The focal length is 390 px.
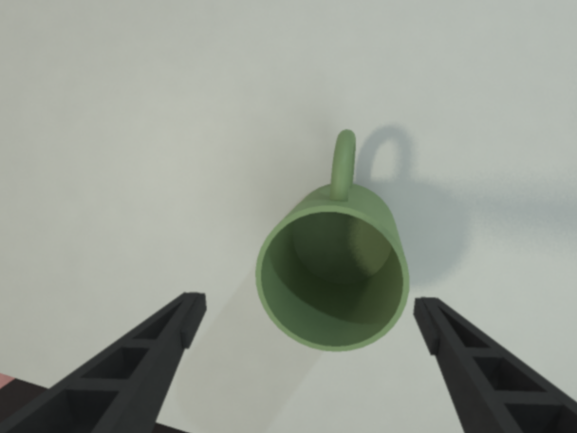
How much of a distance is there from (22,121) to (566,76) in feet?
1.298

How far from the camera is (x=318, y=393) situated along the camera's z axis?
1.036 feet

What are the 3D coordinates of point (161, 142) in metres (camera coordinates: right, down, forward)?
(-0.097, -0.056, 0.298)

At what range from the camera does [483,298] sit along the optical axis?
274mm

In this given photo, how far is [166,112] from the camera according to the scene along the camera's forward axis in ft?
0.960

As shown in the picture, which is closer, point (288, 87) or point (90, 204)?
point (288, 87)

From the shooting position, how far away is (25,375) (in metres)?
0.375

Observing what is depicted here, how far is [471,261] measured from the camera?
0.270m

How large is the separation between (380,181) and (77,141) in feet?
0.783

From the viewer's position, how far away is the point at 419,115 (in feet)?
0.845

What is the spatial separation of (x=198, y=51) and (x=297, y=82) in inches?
2.96

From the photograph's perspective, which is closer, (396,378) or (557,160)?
(557,160)

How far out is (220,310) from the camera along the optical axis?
1.044 ft

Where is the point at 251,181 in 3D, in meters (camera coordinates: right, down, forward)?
(-0.028, -0.026, 0.291)

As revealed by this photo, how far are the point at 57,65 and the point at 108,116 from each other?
0.181 ft

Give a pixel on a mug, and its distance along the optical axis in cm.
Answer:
(335,264), 28.6 cm

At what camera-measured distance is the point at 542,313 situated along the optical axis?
0.268 meters

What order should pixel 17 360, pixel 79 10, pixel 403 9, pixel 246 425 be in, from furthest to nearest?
pixel 17 360 → pixel 246 425 → pixel 79 10 → pixel 403 9
